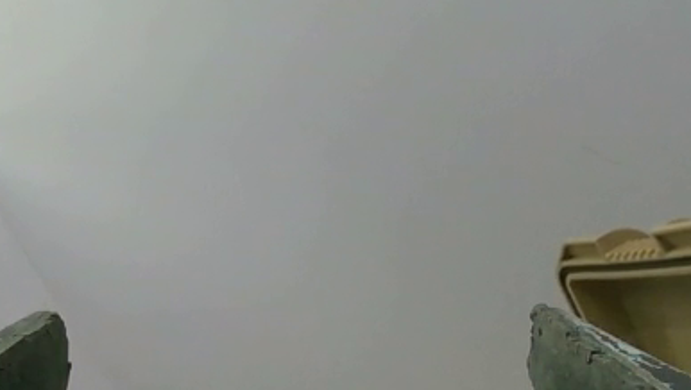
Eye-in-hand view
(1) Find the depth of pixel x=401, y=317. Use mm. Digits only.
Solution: 854
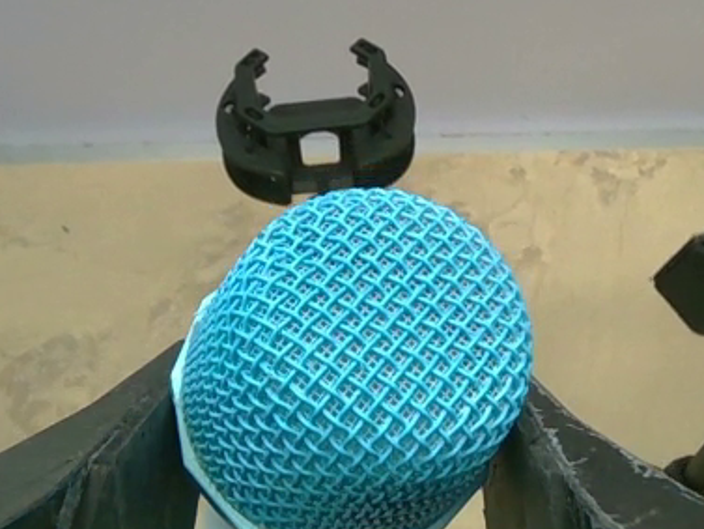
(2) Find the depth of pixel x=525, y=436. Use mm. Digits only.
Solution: 102
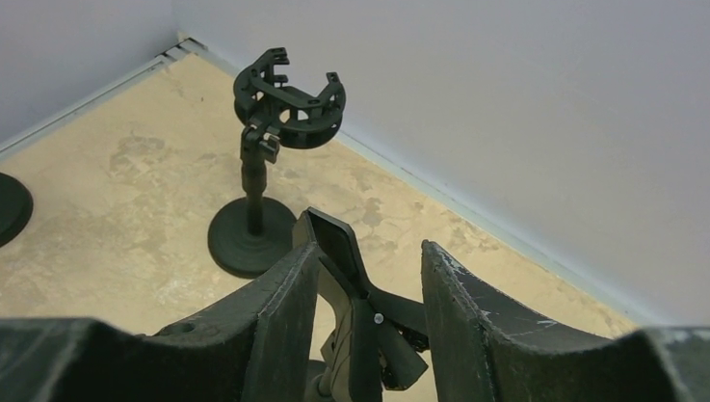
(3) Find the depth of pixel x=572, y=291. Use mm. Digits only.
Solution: 561
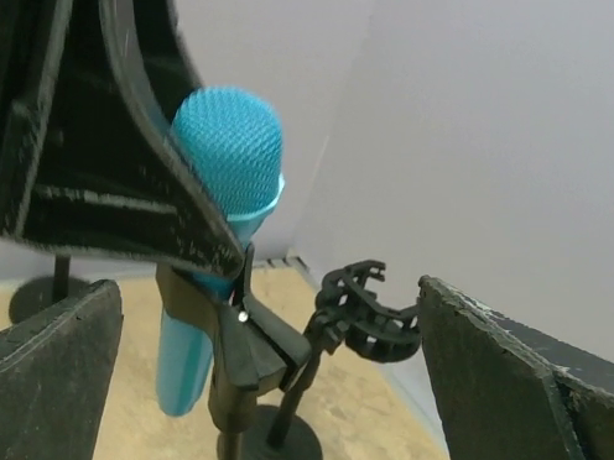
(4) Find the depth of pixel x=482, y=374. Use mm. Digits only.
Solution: 110
